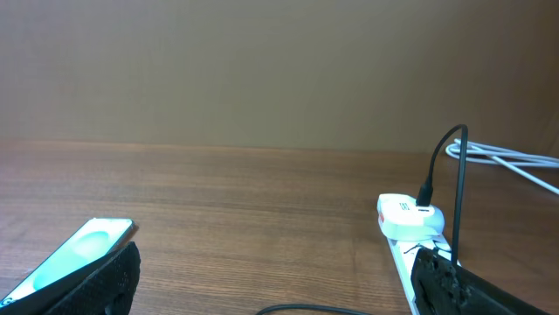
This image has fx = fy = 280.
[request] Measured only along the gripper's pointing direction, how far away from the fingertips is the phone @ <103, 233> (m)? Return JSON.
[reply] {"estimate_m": 0.224}
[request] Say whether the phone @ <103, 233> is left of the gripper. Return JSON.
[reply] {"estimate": true}
